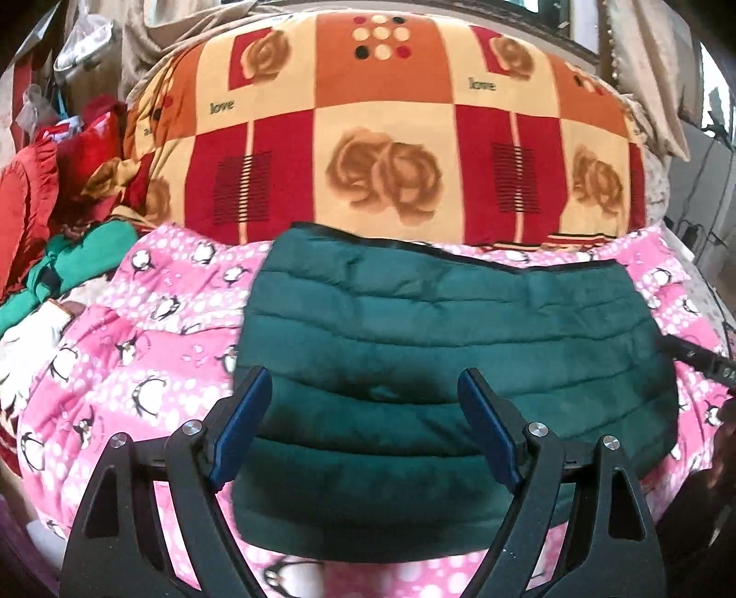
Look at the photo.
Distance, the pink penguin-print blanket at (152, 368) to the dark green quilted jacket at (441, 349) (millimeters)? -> 314 mm
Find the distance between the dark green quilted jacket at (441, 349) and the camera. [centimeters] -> 19.5 cm
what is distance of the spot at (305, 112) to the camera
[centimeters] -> 43.4 cm
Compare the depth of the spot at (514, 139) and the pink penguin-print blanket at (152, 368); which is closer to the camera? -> the pink penguin-print blanket at (152, 368)
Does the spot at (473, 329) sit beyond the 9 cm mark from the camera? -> yes
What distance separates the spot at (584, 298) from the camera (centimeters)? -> 24.2 cm
